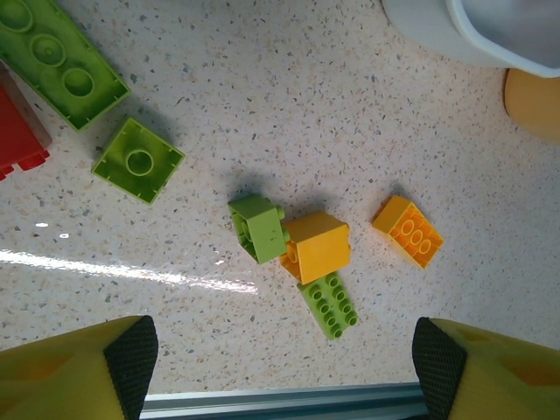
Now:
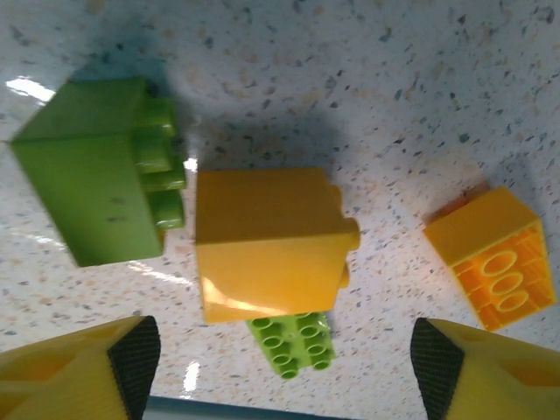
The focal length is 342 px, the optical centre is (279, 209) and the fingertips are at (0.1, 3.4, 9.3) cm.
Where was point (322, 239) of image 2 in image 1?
[337, 229]
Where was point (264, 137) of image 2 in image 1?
[297, 204]
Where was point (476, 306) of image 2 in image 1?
[411, 254]
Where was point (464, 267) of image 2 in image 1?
[395, 233]
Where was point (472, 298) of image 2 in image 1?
[406, 250]
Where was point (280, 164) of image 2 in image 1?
[305, 213]
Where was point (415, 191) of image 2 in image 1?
[361, 209]
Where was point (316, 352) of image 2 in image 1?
[347, 311]
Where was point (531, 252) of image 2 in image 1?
[419, 219]
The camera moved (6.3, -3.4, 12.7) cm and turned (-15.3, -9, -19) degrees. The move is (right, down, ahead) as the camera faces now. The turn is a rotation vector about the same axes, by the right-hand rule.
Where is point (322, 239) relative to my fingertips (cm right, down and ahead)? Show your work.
In image 1: (337, 229)
Lens distortion: small
Without the rotation = (337, 229) rotated by (15.3, 9, 19) degrees = (400, 165)
Parallax in x = 400 − 322 = 78 px
Pixels from centre = 400 − 279 = 121 px
Depth = (focal length × move right − pixels from centre × move ahead) / parallax = (342 × 6.3 − 121 × 12.7) / 78 = (2154.6 − 1536.7) / 78 = 617.9 / 78 = 7.9 cm
Right of the camera = (x − centre x) × depth / focal length = (322 − 279) × 7.9 / 342 = 1.0 cm
Down from the camera = (y − centre y) × depth / focal length = (239 − 209) × 7.9 / 342 = 0.7 cm
From the fingertips = (right, down, depth) − fingertips = (1.0, 0.7, 7.9) − (0.1, 3.4, 9.3) = (0.9, -2.7, -1.4) cm
Would closing now pinch that exact spot? no
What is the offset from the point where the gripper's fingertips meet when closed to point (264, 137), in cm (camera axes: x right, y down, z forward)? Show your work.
In image 1: (297, 204)
Lens distortion: small
Without the rotation = (297, 204) rotated by (15.3, 9, 19) degrees = (369, 126)
Parallax in x = 369 − 264 = 105 px
Pixels from centre = 369 − 279 = 90 px
Depth = (focal length × move right − pixels from centre × move ahead) / parallax = (342 × 6.3 − 90 × 12.7) / 105 = (2154.6 − 1143) / 105 = 1011.6 / 105 = 9.6 cm
Right of the camera = (x − centre x) × depth / focal length = (264 − 279) × 9.6 / 342 = -0.4 cm
Down from the camera = (y − centre y) × depth / focal length = (137 − 209) × 9.6 / 342 = -2.0 cm
From the fingertips = (right, down, depth) − fingertips = (-0.4, -2.0, 9.6) − (0.1, 3.4, 9.3) = (-0.5, -5.4, 0.3) cm
Would closing now pinch that exact spot? no
